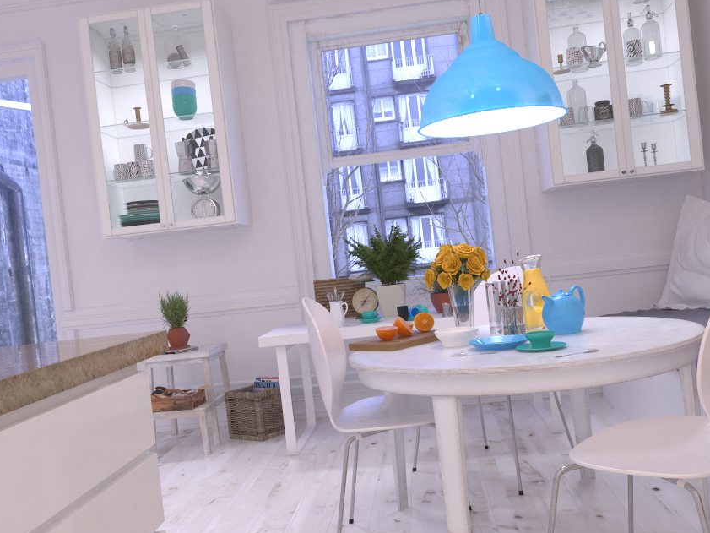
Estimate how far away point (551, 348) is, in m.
2.20
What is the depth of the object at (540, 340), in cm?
220.3
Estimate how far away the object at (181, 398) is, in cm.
409.9
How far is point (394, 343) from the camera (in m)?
2.71
